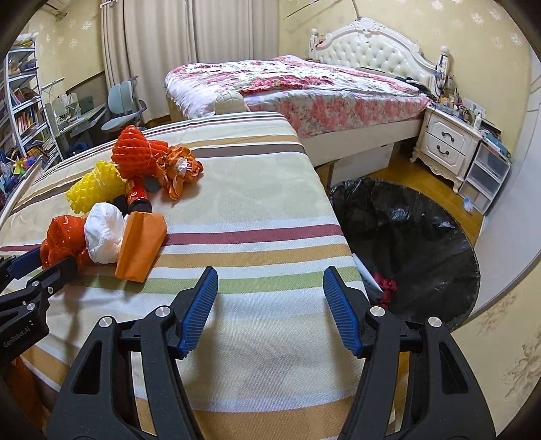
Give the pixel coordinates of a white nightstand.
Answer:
[445, 141]

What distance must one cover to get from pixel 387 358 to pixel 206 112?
0.692 m

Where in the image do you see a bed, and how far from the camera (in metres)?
(304, 92), 0.675 metres

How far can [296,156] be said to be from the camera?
0.247 metres

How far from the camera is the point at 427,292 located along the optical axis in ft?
0.839

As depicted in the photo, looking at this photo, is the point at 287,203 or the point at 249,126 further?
the point at 249,126

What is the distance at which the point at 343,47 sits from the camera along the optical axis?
177.3 cm

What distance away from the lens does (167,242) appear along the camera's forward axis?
0.152 meters

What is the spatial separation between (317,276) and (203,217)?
0.342ft

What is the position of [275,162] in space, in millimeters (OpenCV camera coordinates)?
(4, -64, 235)

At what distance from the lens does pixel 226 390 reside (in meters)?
0.082

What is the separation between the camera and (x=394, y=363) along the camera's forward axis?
0.045 metres

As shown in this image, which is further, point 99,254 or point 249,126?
point 249,126

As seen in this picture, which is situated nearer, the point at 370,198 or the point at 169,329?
the point at 169,329

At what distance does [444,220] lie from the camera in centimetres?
28.0

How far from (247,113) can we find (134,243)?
0.347 m

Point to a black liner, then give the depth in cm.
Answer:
(416, 243), 31.7 cm

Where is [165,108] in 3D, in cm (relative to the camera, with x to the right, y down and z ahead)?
(-142.7, -148.3, 226.1)

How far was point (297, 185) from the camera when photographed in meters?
0.205

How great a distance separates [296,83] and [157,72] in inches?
92.58

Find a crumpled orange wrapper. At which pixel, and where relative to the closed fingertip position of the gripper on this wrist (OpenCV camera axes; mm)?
[180, 170], offset (-86, -82, 49)
